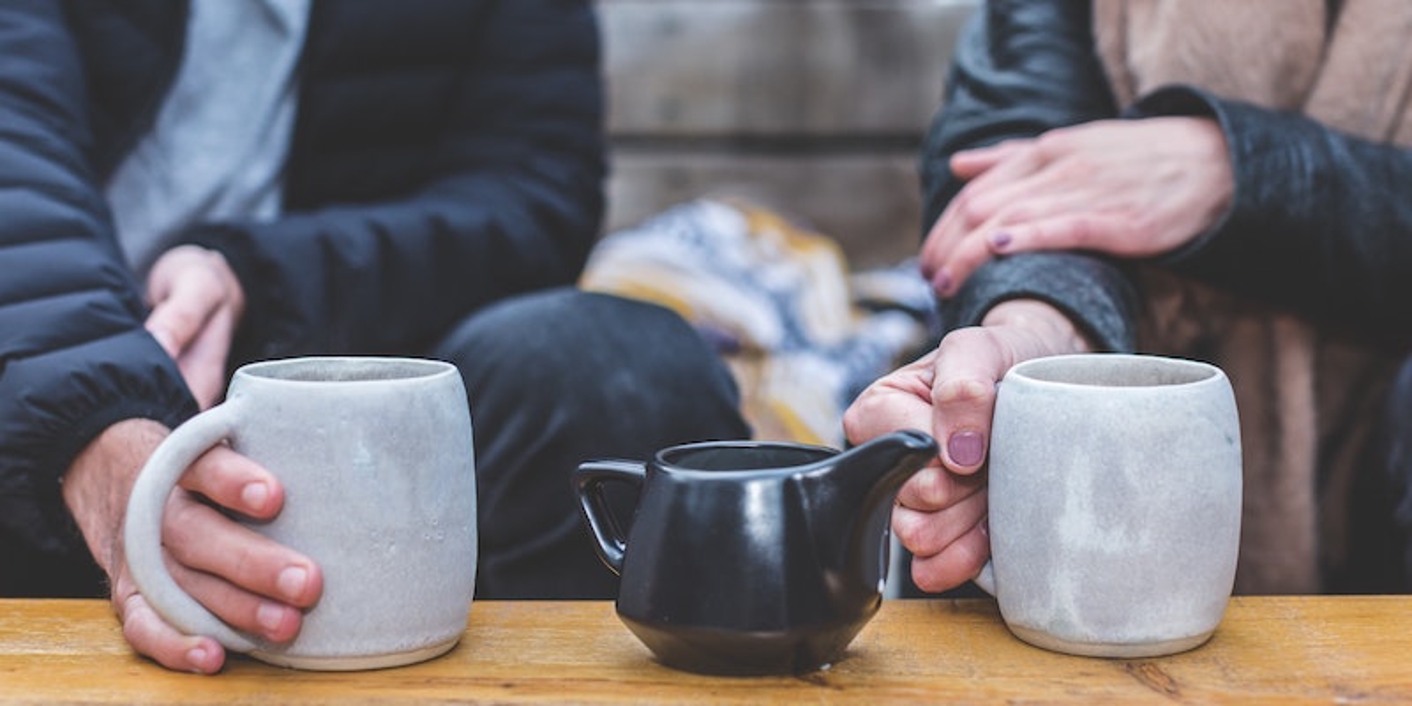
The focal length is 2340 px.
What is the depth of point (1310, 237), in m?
1.17
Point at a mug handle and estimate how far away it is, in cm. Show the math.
Pixel: (152, 525)
Edges: (173, 623), (179, 426)
Size in pixels = √((179 − 173)² + (623 − 426)²) = 197 px
Actual size ≈ 7.2 cm
Depth = focal length × actual size ÷ size in pixels = 2340 × 7.2 ÷ 197 = 85.5 cm
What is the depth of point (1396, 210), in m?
1.17
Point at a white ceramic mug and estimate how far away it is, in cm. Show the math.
Pixel: (339, 505)
Edges: (159, 449), (473, 551)
Size in pixels = √((473 − 159)² + (551 − 449)²) = 330 px
Actual size ≈ 12.1 cm
Depth = focal length × actual size ÷ size in pixels = 2340 × 12.1 ÷ 330 = 85.8 cm
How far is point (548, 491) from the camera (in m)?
1.19
